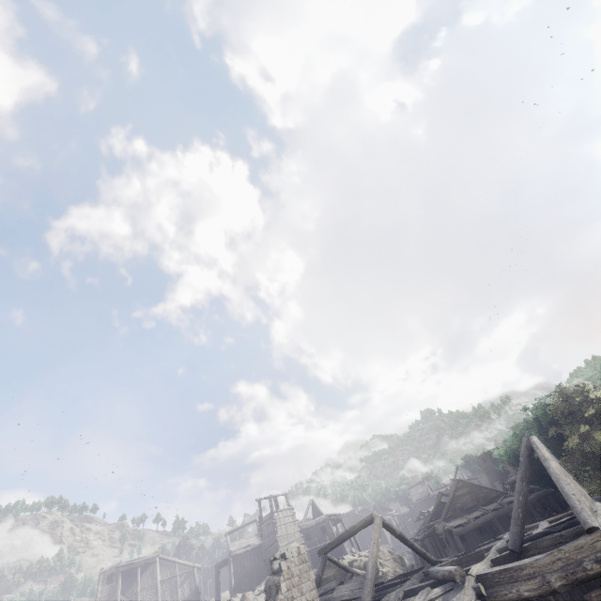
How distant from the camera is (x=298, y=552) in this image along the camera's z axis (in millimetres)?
13102

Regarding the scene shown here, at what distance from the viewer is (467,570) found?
12547 mm

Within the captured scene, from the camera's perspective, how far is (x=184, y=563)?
1726 inches

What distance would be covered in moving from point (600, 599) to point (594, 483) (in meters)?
17.2

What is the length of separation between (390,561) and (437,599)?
3191 centimetres

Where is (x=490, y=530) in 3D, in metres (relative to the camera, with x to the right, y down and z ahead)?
(20.41, 24.64, 32.25)

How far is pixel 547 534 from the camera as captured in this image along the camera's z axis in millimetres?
12586

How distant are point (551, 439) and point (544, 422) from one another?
5.49ft

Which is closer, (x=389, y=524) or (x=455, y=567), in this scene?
(x=455, y=567)

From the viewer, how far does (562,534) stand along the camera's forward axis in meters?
11.2

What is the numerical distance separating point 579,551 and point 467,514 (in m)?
30.7

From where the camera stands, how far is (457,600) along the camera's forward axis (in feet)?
31.5

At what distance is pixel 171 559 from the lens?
43.7 m

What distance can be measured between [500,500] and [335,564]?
84.3 feet

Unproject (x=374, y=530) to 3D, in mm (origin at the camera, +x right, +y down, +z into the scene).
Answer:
(3975, 12380, 16203)

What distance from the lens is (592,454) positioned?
21.4 m

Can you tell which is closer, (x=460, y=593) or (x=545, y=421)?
(x=460, y=593)

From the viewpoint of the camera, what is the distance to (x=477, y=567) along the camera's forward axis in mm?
11336

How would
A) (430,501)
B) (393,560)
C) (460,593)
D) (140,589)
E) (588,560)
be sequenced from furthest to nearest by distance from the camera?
(430,501) → (140,589) → (393,560) → (460,593) → (588,560)

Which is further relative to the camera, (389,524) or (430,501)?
(430,501)

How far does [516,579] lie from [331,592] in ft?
30.5

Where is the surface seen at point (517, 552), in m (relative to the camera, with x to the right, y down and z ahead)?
(8.44, 9.79, 11.66)

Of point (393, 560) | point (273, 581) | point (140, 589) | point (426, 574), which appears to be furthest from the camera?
point (140, 589)
